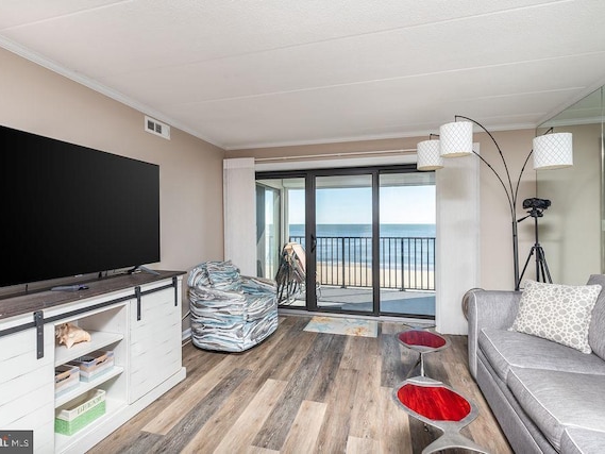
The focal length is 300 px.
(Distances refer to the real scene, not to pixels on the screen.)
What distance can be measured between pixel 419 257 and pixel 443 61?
3754 mm

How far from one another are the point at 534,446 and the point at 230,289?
106 inches

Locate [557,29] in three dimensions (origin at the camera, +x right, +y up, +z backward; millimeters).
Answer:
(1448, 1123, -1745)

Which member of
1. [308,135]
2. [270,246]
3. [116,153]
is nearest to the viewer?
[116,153]

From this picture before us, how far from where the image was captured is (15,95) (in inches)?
74.5

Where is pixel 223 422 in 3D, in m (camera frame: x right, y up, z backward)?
(-0.52, -1.28, -1.99)

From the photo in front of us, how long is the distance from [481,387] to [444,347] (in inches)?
16.0

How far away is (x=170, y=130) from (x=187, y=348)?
2352 millimetres

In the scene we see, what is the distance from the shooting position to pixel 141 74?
89.4 inches

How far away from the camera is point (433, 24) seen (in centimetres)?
170

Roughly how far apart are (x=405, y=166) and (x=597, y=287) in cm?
237

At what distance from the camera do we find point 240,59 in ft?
6.68

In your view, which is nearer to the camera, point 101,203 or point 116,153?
point 101,203

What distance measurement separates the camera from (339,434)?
1.88 m

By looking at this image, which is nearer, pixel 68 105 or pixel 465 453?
pixel 465 453

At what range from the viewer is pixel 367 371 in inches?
106

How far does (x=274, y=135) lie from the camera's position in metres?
3.89

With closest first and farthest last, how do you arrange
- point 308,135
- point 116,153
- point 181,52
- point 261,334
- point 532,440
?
point 532,440
point 181,52
point 116,153
point 261,334
point 308,135

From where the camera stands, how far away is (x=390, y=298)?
4900mm

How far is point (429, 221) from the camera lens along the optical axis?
414cm

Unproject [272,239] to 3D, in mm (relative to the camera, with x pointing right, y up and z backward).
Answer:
(-460, -197, -4687)

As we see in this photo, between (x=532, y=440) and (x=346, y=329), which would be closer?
(x=532, y=440)

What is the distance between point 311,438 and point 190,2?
249cm
